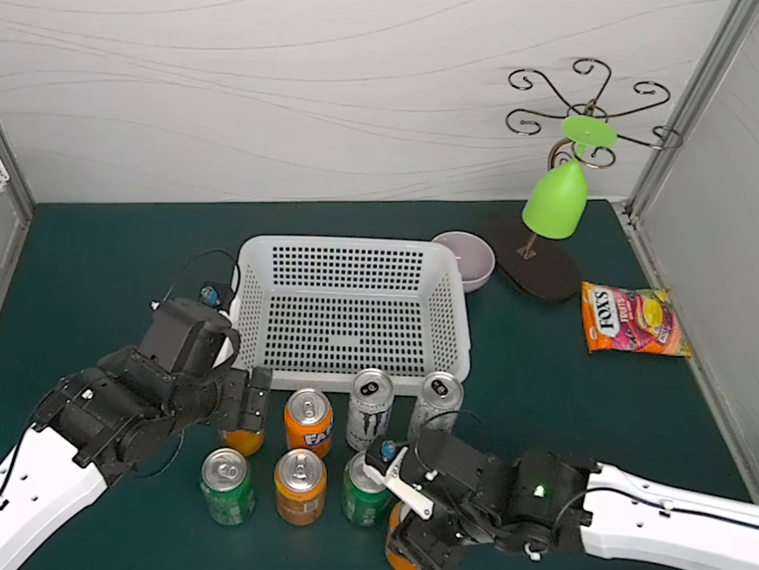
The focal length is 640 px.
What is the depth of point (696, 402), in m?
0.999
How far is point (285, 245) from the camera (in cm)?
106.1
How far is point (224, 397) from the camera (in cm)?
66.2
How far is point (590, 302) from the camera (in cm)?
108.3
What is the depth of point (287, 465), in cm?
79.6
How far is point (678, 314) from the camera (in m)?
1.154
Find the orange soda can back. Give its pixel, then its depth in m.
(301, 473), 0.789 m
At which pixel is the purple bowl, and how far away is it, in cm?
(476, 256), 112.1 cm
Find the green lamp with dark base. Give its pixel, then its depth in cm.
(546, 267), 114.0 cm
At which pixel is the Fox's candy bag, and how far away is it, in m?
(615, 319), 1.046 m
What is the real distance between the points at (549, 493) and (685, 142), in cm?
84.6
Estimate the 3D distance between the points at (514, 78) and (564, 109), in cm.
9.1
